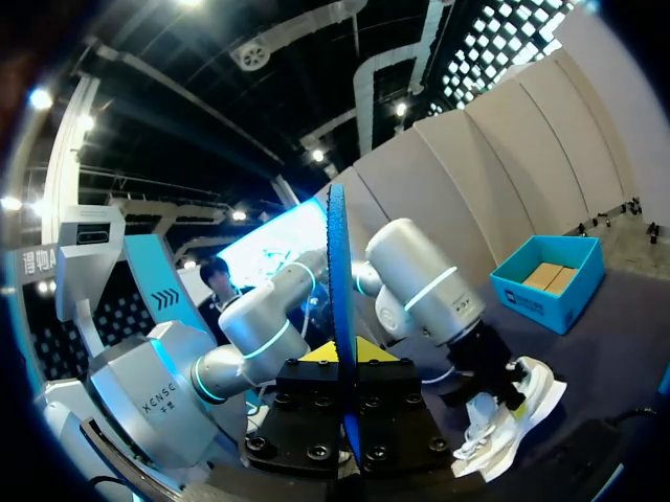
(1) distance from camera to pixel column 192, row 101 (metres)?
Solution: 2.25
(2) Give me the depth of pixel column 329, row 118. Report lengths in metres.
Solution: 4.56
(3) Can you measure pixel column 399, row 120 to pixel column 268, row 276 (metres)?
Solution: 5.21
(4) Judge whether pixel column 242, row 326 lies more than 0.1 meters away from the camera. Write 1 for yes and 0 for no.
Solution: 1
(5) So how far away from us is pixel column 412, row 184 in this picture (metres)?
Solution: 1.81
